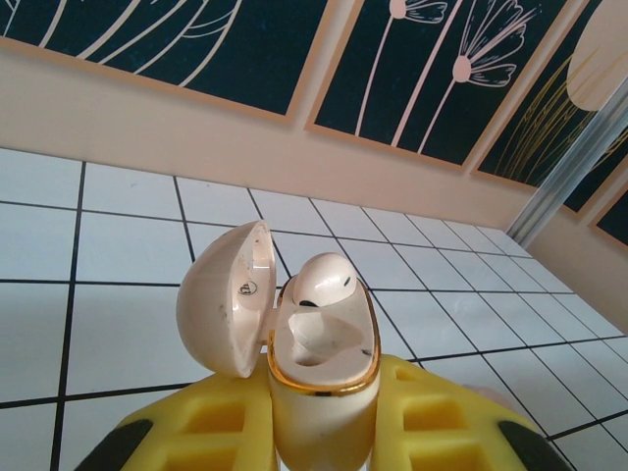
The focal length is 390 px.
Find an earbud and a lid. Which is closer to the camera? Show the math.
Earbud: pixel (326, 280), depth: about 9.0 cm
Lid: pixel (226, 298), depth: about 6.7 cm
Compare the depths: 6.7 < 9.0
Closer: lid
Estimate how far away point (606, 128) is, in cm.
73.1
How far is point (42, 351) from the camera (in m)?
0.247
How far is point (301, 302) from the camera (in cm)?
8.9
